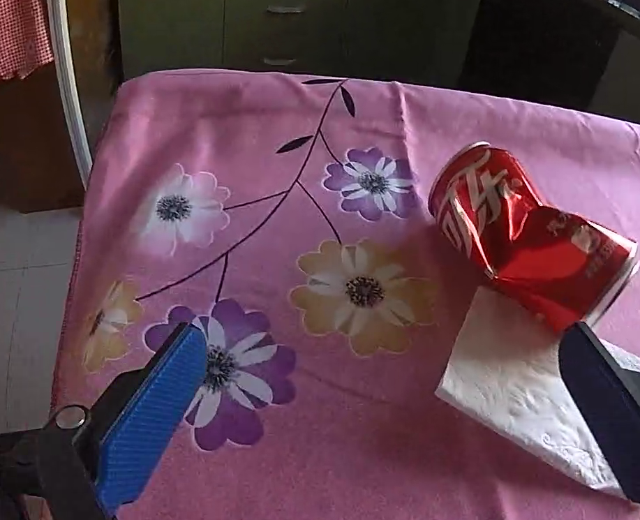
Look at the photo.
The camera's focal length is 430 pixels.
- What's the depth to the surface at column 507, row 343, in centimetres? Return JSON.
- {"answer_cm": 19.3}
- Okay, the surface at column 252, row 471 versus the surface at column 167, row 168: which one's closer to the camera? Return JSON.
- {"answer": "surface at column 252, row 471"}
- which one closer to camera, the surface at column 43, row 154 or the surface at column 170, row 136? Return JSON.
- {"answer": "surface at column 170, row 136"}
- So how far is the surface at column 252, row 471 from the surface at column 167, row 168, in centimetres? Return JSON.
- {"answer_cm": 19.4}
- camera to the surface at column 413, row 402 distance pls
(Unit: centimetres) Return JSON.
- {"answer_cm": 17.9}
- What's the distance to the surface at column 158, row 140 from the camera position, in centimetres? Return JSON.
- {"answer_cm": 28.1}
